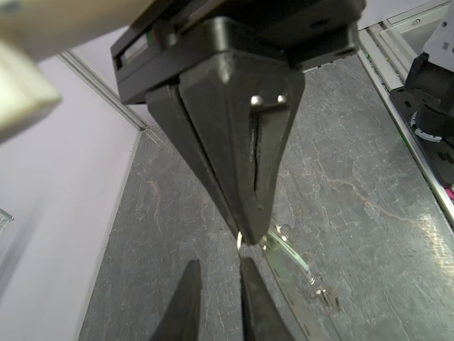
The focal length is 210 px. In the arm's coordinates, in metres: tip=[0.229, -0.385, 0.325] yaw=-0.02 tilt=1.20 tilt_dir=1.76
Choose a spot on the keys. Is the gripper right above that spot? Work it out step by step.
Keys: pixel (324, 294)
Where the gripper would land: (315, 313)
Offset right in the image ≈ 0.021 m
Offset up in the image ≈ 0.019 m
Image right, in the arm's axes = (cos(yaw), sin(yaw)) = (cos(-0.02), sin(-0.02)) = (1.000, -0.020)
Image up, in the arm's axes = (-sin(yaw), cos(yaw)) = (0.020, 1.000)
Move = offset right · image right + offset up · image up = 0.021 · (1.000, -0.020) + 0.019 · (0.020, 1.000) = (0.021, 0.019) m
New position = tip + move = (0.229, -0.385) + (0.021, 0.019) = (0.250, -0.366) m
Distance to move = √(0.021² + 0.019²) = 0.028 m
Lined up (within 0.02 m)? 0.028 ≥ 0.02, so no
